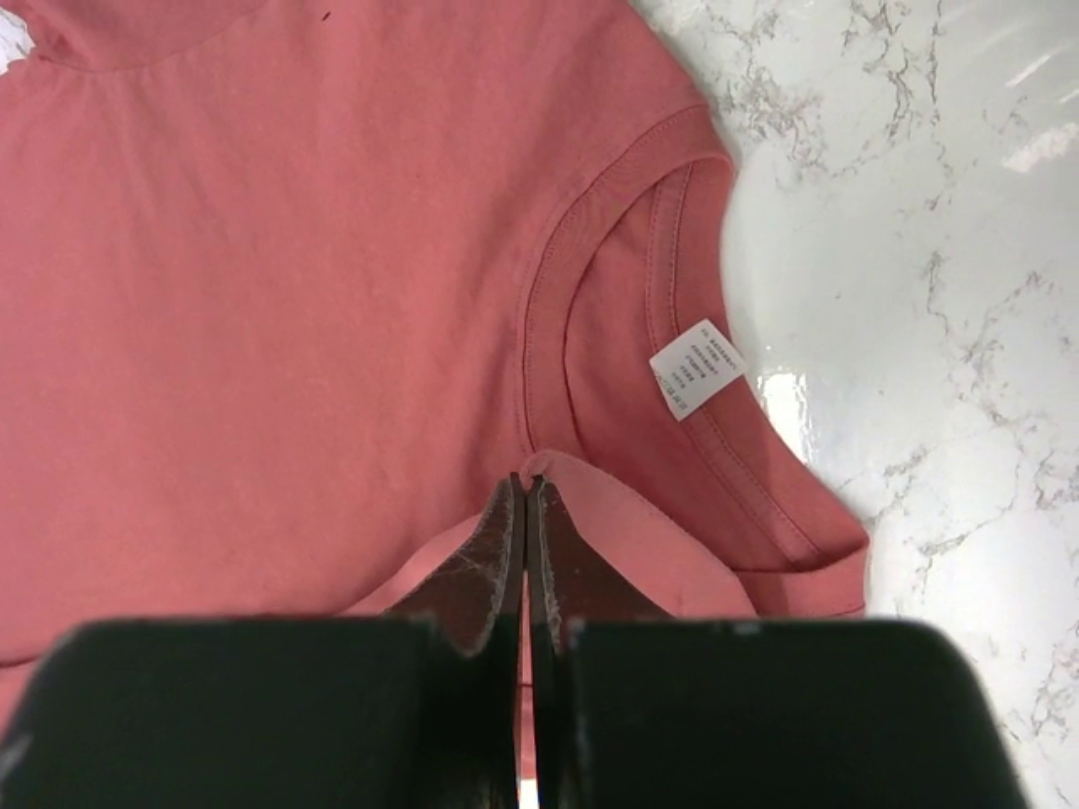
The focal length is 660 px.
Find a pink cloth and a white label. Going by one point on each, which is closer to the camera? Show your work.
Pink cloth: at (343, 260), depth ≈ 28.7 cm
White label: at (698, 363), depth ≈ 25.1 cm
Compare the depths: 25.1 < 28.7
Closer: white label
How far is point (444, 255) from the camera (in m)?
0.275
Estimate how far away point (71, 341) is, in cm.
33.2
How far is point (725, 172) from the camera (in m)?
0.241
